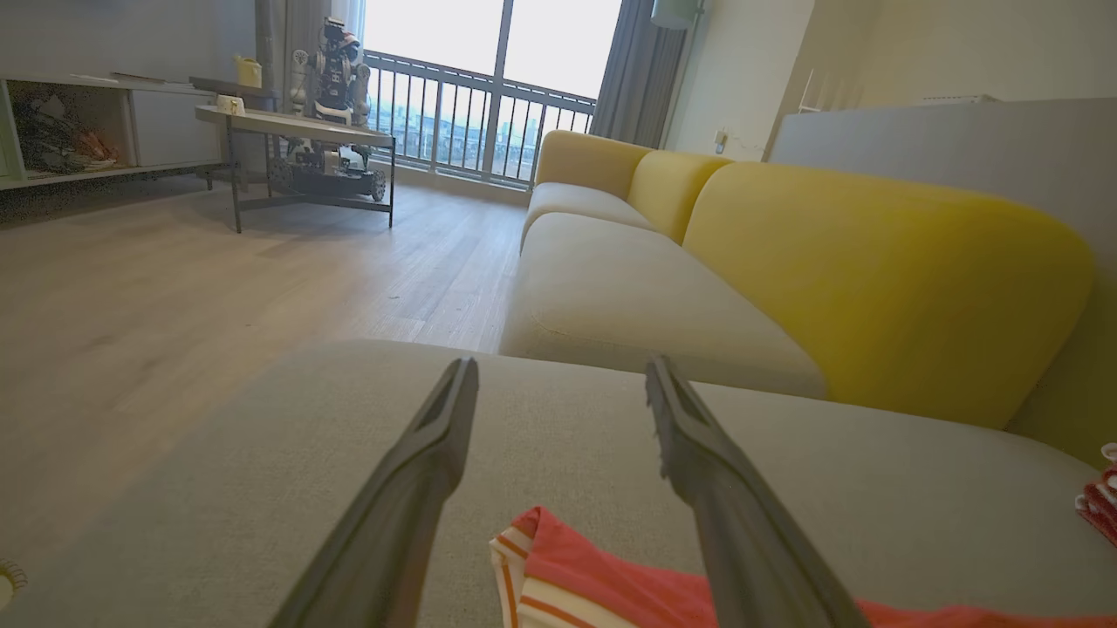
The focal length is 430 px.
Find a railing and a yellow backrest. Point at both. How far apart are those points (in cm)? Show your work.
Railing: at (436, 116), depth ≈ 363.4 cm
Yellow backrest: at (921, 280), depth ≈ 65.8 cm
Offset across the image ≈ 241.4 cm
Depth offset = 363.4 - 65.8 = 297.6 cm
Distance = √(offset across the image² + depth offset²) = √(241.4² + 297.6²) = 383.2 cm
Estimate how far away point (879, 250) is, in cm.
74.1
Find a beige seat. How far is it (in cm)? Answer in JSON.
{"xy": [618, 299], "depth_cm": 79.2}
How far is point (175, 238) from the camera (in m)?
1.574
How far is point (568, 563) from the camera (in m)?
0.222
